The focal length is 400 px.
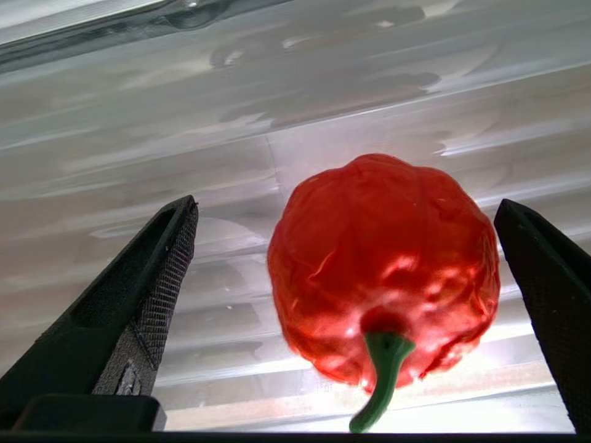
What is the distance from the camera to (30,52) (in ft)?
0.505

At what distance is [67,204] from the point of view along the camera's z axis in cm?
17.7

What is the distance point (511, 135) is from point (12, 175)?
0.210 m

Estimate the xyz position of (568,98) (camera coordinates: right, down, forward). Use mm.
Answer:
(108, -49, 152)

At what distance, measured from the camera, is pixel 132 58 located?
0.503 feet

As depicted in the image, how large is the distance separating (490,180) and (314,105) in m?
0.081

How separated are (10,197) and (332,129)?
141 mm

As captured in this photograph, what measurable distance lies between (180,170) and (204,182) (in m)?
0.011

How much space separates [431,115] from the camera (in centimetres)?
15.8

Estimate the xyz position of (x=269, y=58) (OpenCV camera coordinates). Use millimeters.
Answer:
(-10, -62, 152)

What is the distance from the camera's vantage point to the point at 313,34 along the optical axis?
0.148 metres

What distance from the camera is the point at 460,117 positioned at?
0.158 meters

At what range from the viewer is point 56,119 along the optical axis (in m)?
0.163

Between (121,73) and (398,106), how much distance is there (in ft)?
0.356

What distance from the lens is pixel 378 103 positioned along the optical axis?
15.7cm

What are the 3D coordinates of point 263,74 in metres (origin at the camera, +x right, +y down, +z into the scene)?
(-0.013, -0.057, 0.154)

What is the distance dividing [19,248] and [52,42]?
9.3cm

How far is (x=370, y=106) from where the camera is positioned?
0.518 ft
